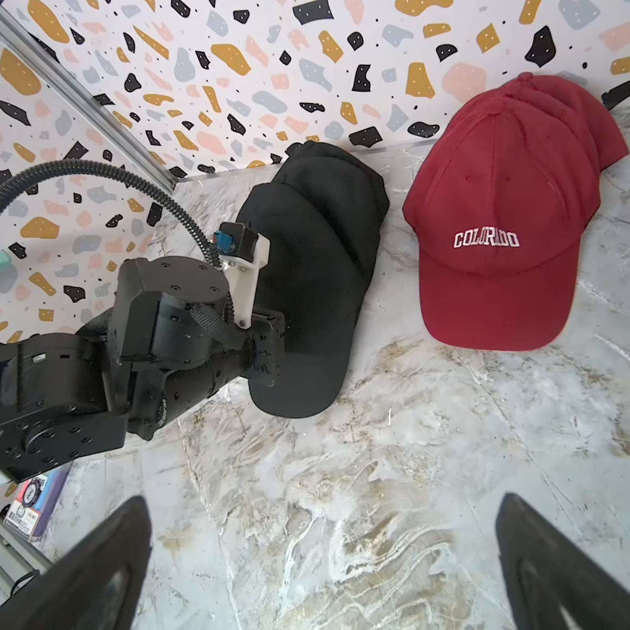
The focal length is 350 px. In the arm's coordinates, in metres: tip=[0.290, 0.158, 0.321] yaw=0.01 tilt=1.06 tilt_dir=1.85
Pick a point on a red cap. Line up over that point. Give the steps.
Red cap: pixel (505, 200)
Spot straight below the gripper: (467, 532)
Offset right in the image ≈ 0.099 m
Offset up in the image ≈ 0.271 m
Image right, in the arm's axes = (cos(yaw), sin(yaw)) = (cos(0.01), sin(0.01)) = (1.000, 0.010)
Image up, in the arm's axes = (-sin(yaw), cos(yaw)) = (-0.010, 1.000)
Move = offset right × image right + offset up × image up = 0.099 × (1.000, 0.010) + 0.271 × (-0.010, 1.000) = (0.096, 0.272) m
Target = tip + move = (0.290, 0.158) + (0.096, 0.272) = (0.386, 0.430) m
Length of the move = √(0.096² + 0.272²) = 0.288 m
Lined up to begin with (within 0.02 m)? 0.288 ≥ 0.02, so no
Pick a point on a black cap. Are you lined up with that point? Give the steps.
Black cap: pixel (319, 211)
Spot straight below the gripper: (467, 532)
Offset right in the image ≈ -0.112 m
Offset up in the image ≈ 0.346 m
Image right, in the arm's axes = (cos(yaw), sin(yaw)) = (cos(0.01), sin(0.01)) = (1.000, 0.010)
Image up, in the arm's axes = (-sin(yaw), cos(yaw)) = (-0.010, 1.000)
Move = offset right × image right + offset up × image up = -0.112 × (1.000, 0.010) + 0.346 × (-0.010, 1.000) = (-0.115, 0.345) m
Target = tip + move = (0.290, 0.158) + (-0.115, 0.345) = (0.175, 0.503) m
Length of the move = √((-0.115)² + 0.345²) = 0.364 m
Lined up (within 0.02 m)? 0.364 ≥ 0.02, so no
